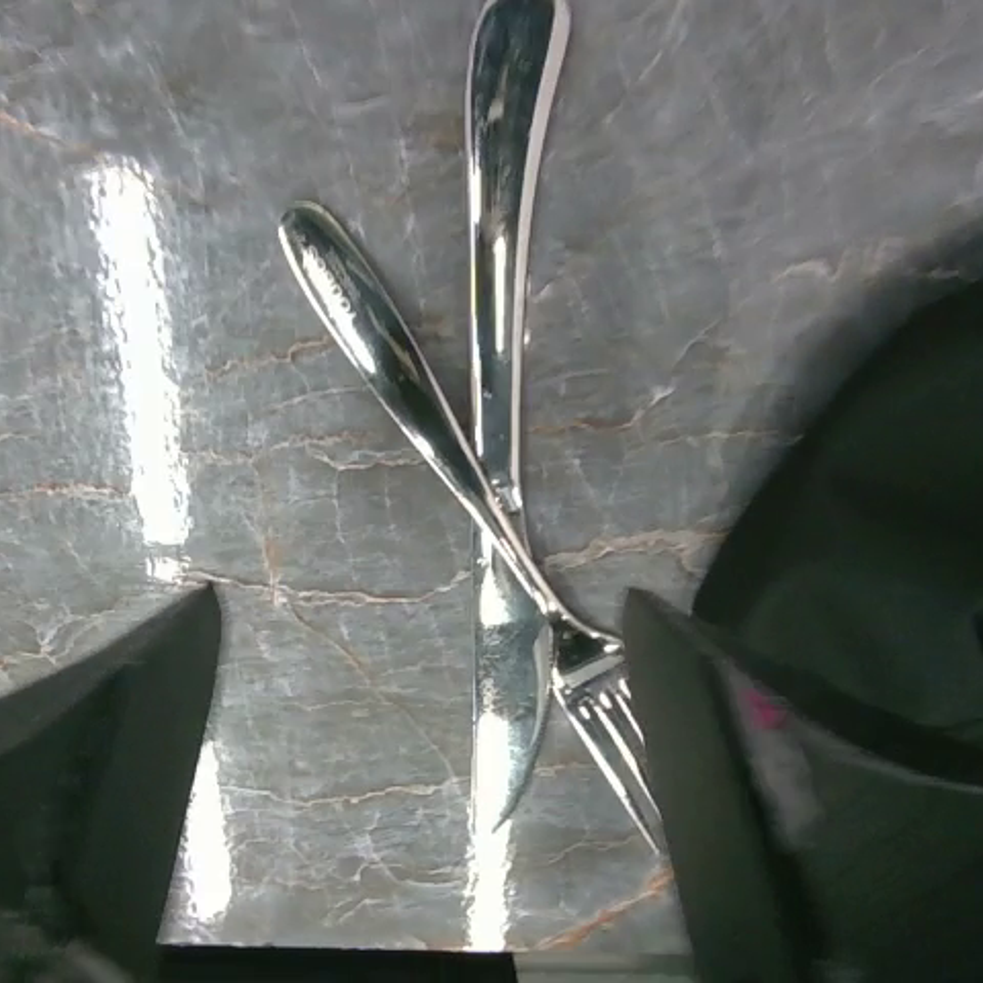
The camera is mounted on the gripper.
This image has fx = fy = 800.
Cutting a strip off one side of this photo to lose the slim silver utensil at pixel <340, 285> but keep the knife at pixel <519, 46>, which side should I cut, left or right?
Left.
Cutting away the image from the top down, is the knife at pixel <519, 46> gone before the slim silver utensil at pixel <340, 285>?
Yes.
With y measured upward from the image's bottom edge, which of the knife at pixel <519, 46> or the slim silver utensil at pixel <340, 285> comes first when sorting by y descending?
The knife.
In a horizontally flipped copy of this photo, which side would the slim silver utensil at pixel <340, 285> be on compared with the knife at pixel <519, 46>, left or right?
Right.
